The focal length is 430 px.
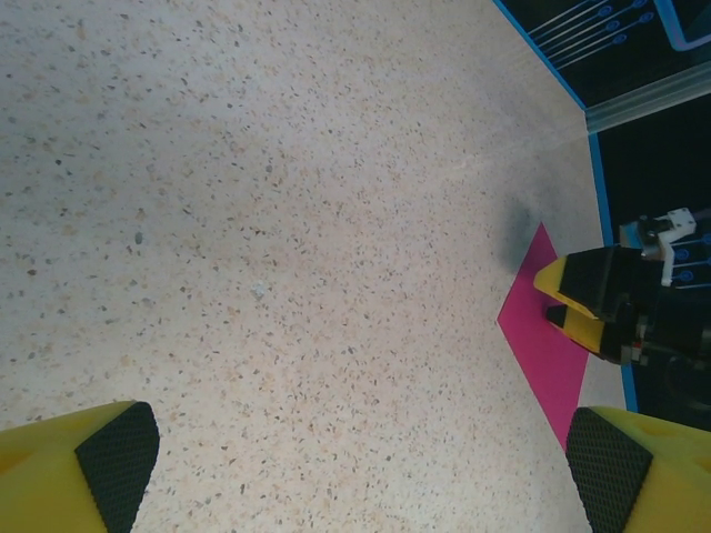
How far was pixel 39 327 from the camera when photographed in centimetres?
15.8

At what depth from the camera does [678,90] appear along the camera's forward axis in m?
0.725

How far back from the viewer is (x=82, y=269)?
0.562 ft

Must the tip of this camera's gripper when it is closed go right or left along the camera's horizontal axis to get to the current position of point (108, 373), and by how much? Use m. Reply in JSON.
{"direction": "left", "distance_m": 0.100}

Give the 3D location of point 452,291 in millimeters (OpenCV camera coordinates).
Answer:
(81, 21, 359)

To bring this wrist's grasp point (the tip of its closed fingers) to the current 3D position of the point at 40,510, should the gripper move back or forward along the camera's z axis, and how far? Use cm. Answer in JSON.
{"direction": "back", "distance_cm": 3.2}

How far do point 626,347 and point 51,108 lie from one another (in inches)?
17.92

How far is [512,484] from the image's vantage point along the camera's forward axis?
374mm

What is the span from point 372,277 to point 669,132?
0.740 m

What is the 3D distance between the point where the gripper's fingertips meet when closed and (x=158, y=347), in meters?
0.128

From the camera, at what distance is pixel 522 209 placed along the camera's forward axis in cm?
49.4

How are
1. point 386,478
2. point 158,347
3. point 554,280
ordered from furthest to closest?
1. point 554,280
2. point 386,478
3. point 158,347

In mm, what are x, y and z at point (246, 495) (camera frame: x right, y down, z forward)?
(-52, 109, 203)

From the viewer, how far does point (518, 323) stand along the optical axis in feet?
1.429

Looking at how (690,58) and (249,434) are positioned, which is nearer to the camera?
(249,434)

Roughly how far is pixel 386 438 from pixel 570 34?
670mm

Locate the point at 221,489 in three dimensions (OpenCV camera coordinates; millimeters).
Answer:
(-61, 101, 195)

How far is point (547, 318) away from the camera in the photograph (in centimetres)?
47.8

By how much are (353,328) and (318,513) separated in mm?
104

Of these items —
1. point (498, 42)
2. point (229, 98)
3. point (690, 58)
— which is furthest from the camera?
point (690, 58)

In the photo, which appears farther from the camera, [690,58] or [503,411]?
[690,58]

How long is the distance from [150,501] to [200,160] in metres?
0.155

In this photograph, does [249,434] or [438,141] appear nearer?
[249,434]

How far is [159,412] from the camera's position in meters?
0.182

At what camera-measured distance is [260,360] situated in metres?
0.221

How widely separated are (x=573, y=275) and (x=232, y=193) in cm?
29.6

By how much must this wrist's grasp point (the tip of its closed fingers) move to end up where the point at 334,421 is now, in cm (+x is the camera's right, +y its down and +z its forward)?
(-1.3, 5.5, 15.5)
